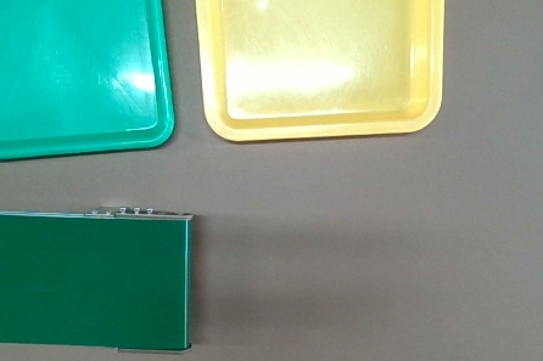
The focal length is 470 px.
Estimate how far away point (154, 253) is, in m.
0.51
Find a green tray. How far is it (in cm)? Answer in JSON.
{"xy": [49, 38], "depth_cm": 52.8}
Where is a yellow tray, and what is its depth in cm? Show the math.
Pixel: (322, 40)
Opposite edges: (200, 45), (441, 45)
Size in the image = 441 - 200 = 241 px
Actual size ~ 26.3 cm
Distance = focal length * actual size / size in the image = 470 * 26.3 / 241 = 51.3 cm
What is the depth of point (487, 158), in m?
0.56
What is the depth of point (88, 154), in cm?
55.5
